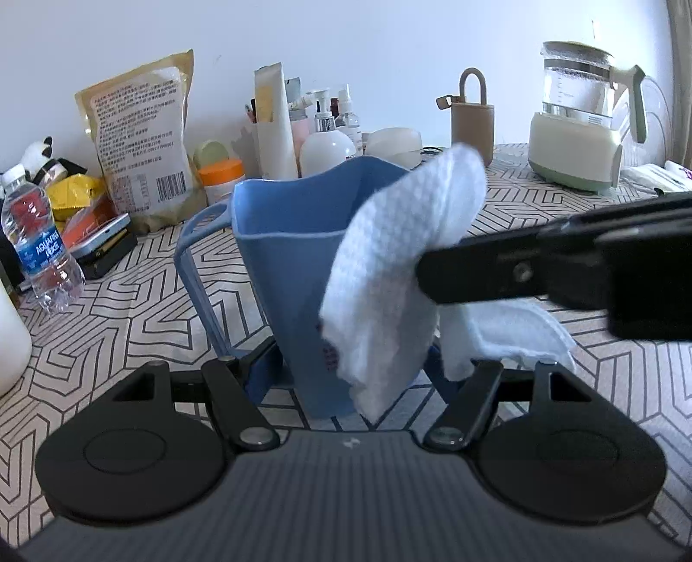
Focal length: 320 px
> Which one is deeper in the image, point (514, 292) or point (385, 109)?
point (385, 109)
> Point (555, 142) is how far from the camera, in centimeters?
34.3
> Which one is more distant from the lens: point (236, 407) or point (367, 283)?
point (367, 283)
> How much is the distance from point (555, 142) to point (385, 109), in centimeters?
27.5
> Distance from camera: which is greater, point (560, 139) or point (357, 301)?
point (560, 139)
